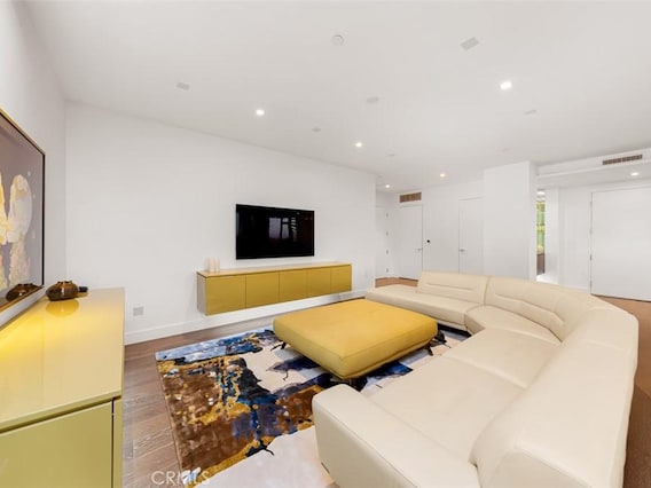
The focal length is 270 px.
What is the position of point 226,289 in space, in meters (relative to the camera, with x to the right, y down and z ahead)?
(-1.24, 0.56, 3.22)

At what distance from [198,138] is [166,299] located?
2.11 metres

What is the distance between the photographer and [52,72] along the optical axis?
2089 millimetres

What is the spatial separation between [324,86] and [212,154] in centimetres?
189

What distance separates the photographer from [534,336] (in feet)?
7.39

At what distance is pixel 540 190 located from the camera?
21.3 feet

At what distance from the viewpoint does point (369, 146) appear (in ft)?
13.3

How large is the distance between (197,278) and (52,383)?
8.88ft

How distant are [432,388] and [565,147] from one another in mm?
4457

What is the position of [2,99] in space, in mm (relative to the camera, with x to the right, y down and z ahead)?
(-1660, -745, 1271)

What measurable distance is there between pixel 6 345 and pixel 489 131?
4596mm

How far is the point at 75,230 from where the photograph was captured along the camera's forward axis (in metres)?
2.60

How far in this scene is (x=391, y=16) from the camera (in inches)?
66.6

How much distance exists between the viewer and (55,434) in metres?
0.71

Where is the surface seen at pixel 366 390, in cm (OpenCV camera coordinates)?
(31, 115, 211)

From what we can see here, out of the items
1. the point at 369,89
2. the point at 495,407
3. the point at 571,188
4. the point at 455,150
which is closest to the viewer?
the point at 495,407

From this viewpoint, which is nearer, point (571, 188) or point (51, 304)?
point (51, 304)

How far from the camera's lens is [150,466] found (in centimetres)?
139

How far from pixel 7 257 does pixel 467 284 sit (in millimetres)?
4067

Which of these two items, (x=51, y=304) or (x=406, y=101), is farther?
(x=406, y=101)

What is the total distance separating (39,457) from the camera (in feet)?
2.27

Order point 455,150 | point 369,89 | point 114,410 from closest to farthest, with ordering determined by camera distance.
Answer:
point 114,410 → point 369,89 → point 455,150

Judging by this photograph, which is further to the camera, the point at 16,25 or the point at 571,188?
the point at 571,188
